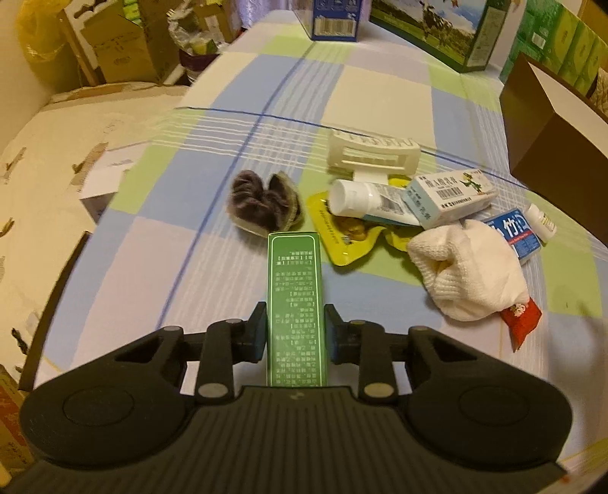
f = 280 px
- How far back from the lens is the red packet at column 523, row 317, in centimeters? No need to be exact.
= 19
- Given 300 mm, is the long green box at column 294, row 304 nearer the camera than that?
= yep
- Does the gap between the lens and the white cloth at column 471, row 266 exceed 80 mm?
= yep
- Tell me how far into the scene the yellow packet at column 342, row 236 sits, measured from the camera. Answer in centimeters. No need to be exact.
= 23
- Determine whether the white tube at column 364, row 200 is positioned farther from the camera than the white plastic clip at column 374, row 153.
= nope
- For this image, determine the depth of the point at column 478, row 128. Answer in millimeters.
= 340
